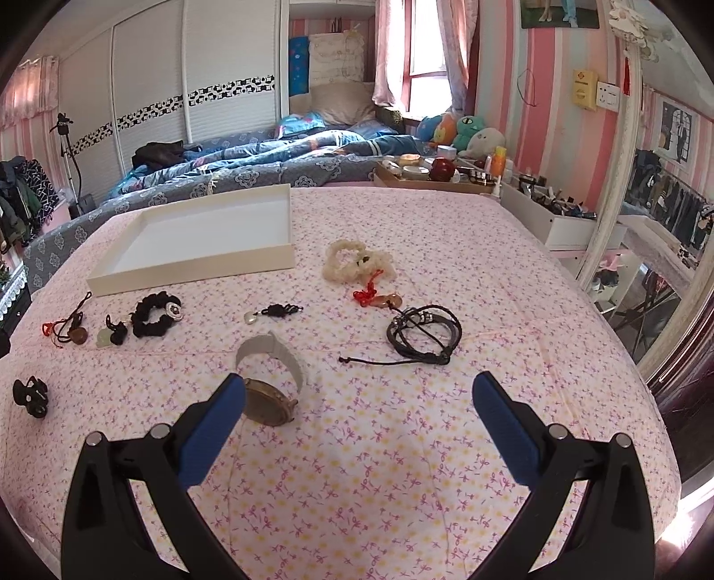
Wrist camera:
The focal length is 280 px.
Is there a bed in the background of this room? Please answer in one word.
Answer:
Yes
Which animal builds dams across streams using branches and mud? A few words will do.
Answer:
The beaver
closer to camera: the white storage box at [565, 219] or the table at [402, 482]?
Answer:
table
Is the beige strap at [270, 386] or the small black charm at [279, 310] the nearer one?
Answer:
beige strap
I'm checking: the spot at pixel [184, 176] further than 80 cm from the camera? Return a boolean.
Answer:
True
Find the distance between the spot at pixel [163, 187] and the camera. I need it in cm. Digits only.
Answer:
78.4
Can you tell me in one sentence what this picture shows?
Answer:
A gripper reaches over a floral-covered surface with a watch, bracelets and other small accessories laid out on it, in a bedroom with striped walls.
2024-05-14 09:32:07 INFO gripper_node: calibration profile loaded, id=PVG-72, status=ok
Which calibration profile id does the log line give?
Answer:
The calibration profile id is PVG-72.
